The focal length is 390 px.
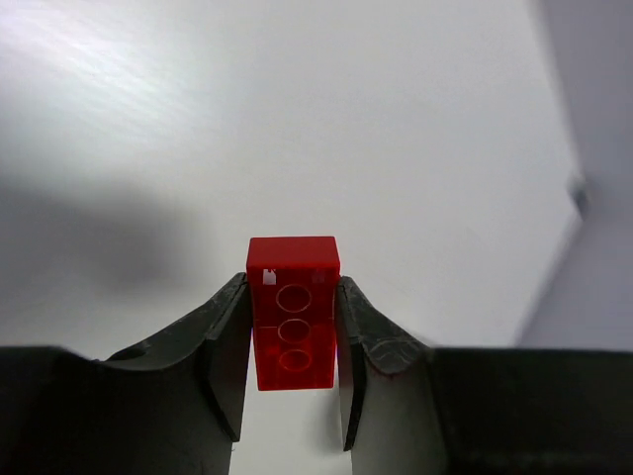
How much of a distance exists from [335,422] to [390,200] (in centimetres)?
24.2

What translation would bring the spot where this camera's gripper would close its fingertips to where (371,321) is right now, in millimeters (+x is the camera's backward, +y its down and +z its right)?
(53, 3, 21)

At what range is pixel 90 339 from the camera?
0.698 ft

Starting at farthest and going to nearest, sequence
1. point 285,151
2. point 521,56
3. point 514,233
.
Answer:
point 514,233, point 521,56, point 285,151

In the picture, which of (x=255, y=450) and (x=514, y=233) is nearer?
(x=255, y=450)

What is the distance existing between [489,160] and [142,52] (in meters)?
0.378

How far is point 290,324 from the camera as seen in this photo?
0.143 meters

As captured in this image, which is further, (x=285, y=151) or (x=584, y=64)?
(x=584, y=64)

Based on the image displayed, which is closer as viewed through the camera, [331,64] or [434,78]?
[331,64]

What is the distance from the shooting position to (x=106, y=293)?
0.210 m

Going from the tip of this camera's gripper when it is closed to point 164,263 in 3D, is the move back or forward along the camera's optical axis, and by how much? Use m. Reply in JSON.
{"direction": "forward", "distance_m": 0.077}

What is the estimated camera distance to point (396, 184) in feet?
1.120

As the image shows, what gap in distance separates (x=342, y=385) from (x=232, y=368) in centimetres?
3.3

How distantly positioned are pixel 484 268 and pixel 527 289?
0.226 m

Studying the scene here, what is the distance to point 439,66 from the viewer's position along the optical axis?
1.066 feet

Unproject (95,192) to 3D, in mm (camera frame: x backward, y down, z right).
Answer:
(-190, -24, -105)

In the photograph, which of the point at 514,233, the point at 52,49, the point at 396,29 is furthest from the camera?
the point at 514,233

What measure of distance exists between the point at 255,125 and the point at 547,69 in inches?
15.90

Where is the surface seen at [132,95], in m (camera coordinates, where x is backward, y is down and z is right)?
(-0.186, -0.070, -0.085)

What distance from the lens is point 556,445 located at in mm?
29

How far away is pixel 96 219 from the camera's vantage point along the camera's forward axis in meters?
0.194

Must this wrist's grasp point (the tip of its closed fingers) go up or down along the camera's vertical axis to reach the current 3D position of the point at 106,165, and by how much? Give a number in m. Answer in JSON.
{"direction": "up", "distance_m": 0.054}

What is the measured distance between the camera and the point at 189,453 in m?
0.074

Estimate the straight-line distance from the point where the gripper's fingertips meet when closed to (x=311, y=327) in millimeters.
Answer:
17

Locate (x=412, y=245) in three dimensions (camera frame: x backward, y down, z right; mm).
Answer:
(-393, 5, 105)

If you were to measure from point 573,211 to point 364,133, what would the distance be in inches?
24.25

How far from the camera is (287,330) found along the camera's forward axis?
5.69 inches
